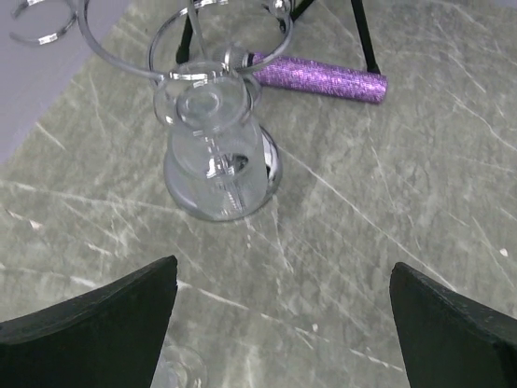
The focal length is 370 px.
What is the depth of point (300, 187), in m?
0.464
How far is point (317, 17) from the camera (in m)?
0.574
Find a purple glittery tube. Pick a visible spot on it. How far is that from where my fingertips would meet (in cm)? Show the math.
Where the fingertips would meet: pixel (282, 269), depth ≈ 14.9 cm
Purple glittery tube: pixel (293, 74), depth ≈ 49.1 cm
Forward = object depth − fingertip depth = 49.1 − 14.9 = 34.2 cm
Right of the fingertips ≈ 0.1 cm
Down from the fingertips ≈ -22.3 cm
Straight-line distance = √(forward² + right² + down²) = √(34.2² + 0.1² + (-22.3)²) = 40.8 cm
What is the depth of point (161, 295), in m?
0.134
